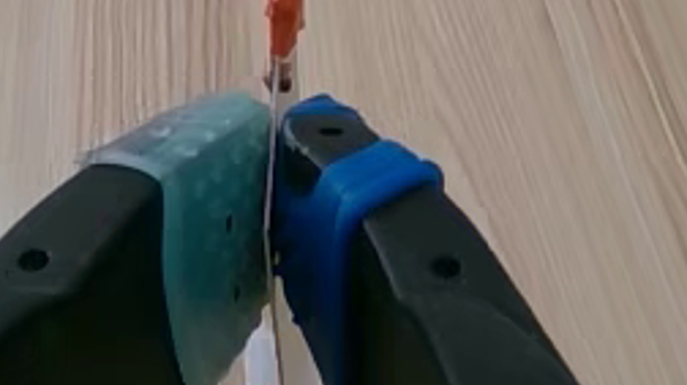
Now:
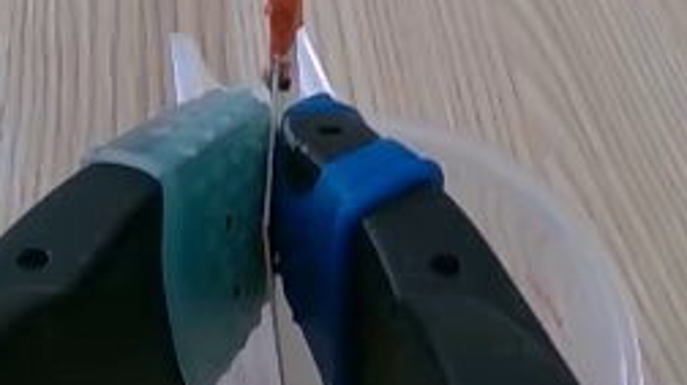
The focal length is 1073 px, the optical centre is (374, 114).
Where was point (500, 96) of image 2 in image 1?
hidden
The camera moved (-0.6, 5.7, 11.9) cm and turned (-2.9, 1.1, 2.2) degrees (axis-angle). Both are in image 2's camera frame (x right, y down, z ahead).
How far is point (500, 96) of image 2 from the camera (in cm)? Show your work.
Same point in image 1: hidden, so can't triangulate
Depth by eye ≈ 29.9 cm
